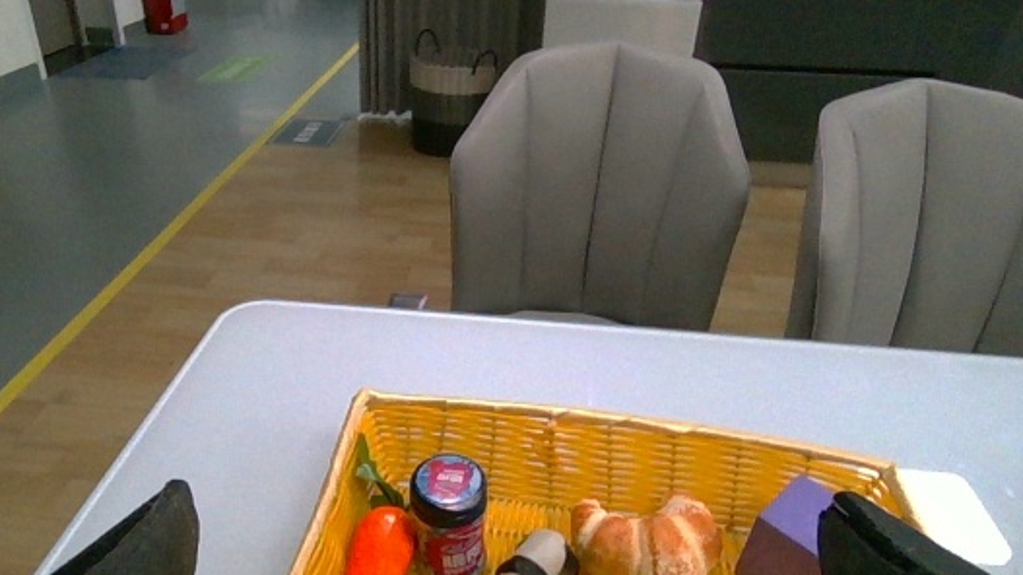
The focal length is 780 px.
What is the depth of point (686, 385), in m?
0.74
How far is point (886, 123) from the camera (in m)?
0.95
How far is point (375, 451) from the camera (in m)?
0.56
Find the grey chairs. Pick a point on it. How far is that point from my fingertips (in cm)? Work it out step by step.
Where the fingertips would meet: at (497, 513), depth ≈ 10.2 cm
Grey chairs: at (596, 187), depth ≈ 104.5 cm
Ahead = object depth − fingertip depth = 104.5 − 10.2 = 94.3 cm
Right of the fingertips ≈ 21.7 cm
Down from the fingertips ≈ -24.0 cm
Total distance = √(ahead² + right² + down²) = √(94.3² + 21.7² + (-24.0)²) = 99.7 cm
